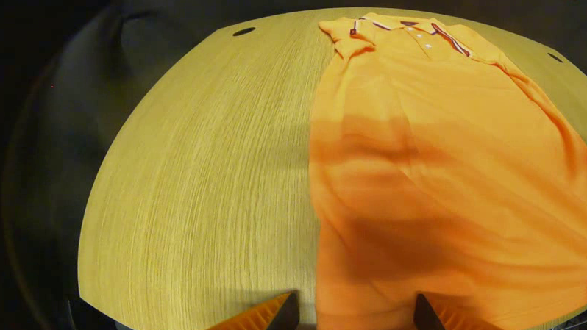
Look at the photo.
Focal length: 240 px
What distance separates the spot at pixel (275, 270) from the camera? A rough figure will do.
0.14m

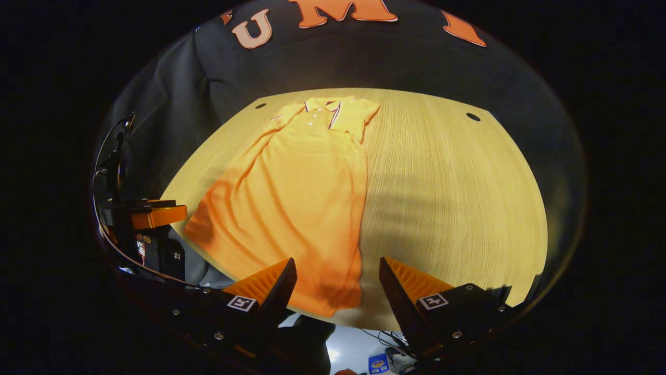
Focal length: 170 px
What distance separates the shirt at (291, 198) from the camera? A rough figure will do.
0.24m

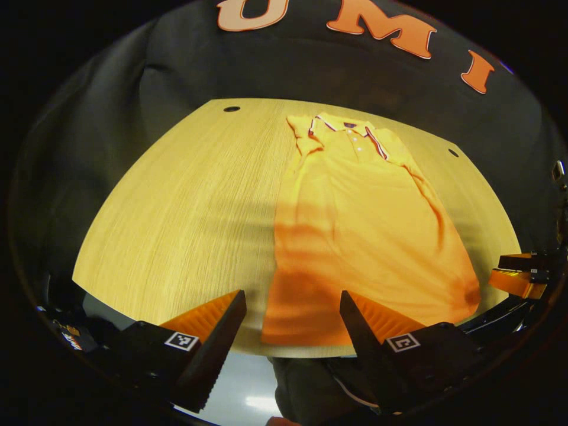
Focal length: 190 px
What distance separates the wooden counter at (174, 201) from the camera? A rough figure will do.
0.27m

